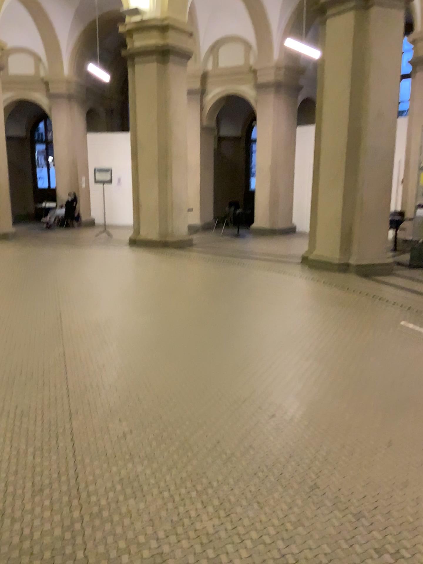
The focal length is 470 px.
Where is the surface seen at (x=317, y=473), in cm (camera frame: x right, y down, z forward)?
(52, 96, 227)

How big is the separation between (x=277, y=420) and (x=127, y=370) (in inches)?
49.4

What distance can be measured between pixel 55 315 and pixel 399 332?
11.2 ft

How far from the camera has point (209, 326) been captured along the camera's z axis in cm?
457

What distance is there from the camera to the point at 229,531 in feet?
6.20

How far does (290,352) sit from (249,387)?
80cm

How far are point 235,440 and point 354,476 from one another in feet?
2.08

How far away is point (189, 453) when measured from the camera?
2.42 meters

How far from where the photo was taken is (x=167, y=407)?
9.62 feet

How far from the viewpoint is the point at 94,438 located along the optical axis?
2566 mm

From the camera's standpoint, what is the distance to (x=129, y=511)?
78.7 inches

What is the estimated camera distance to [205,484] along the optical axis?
85.4 inches

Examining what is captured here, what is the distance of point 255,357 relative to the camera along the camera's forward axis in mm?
3803

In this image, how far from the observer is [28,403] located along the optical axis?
299 cm

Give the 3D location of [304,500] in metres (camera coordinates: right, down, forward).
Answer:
(0.41, 0.99, 2.08)

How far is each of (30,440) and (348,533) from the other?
1.67 m

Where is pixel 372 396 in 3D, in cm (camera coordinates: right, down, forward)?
(107, 80, 311)
